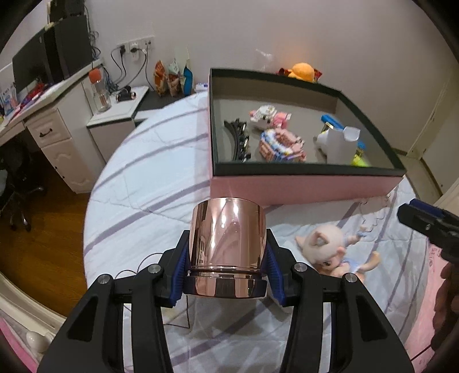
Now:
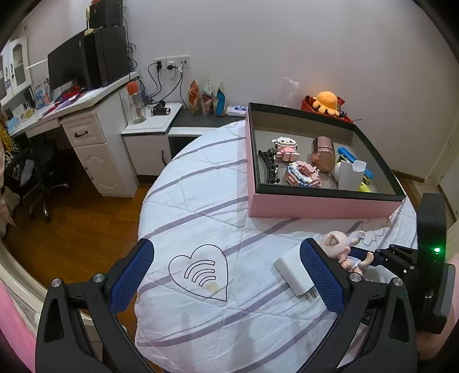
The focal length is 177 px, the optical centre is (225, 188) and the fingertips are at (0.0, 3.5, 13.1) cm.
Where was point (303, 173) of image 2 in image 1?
[282, 143]
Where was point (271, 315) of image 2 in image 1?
[251, 340]
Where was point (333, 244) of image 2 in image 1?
[320, 245]
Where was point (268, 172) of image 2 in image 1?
[236, 145]
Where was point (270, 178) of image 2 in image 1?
[239, 154]
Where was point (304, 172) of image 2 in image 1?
[283, 142]
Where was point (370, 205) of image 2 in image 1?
[366, 182]
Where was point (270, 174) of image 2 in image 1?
[239, 148]
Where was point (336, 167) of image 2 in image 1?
[323, 136]
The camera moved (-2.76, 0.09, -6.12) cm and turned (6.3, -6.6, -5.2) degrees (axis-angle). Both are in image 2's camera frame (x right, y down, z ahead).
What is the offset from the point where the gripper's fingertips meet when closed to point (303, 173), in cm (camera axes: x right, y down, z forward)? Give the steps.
Same point in image 1: (282, 143)
Lens distortion: small
With the camera's turn undone = (282, 143) rotated by (-6.3, 6.6, 5.2) degrees = (307, 168)
Parallax in y = 168 - 173 = -5 px, too small to triangulate
Estimated depth: about 25.6 cm
Right of the camera: about 12.2 cm
Down from the camera: about -2.5 cm
Offset = (right, down, depth) - fingertips = (12.2, -2.5, 25.6) - (0.0, 3.5, 13.1) = (12.2, -6.0, 12.5) cm
Would closing now pinch that exact spot? no
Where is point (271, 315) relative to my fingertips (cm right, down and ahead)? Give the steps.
Same point in image 1: (251, 340)
Lens distortion: too large to triangulate
Estimated depth: about 14.5 cm
Right of the camera: about 4.8 cm
Down from the camera: about 13.1 cm
Offset = (right, down, depth) - fingertips = (4.8, 13.1, 14.5) - (0.0, 3.5, 13.1) = (4.8, 9.6, 1.4) cm
Would closing now pinch that exact spot? no
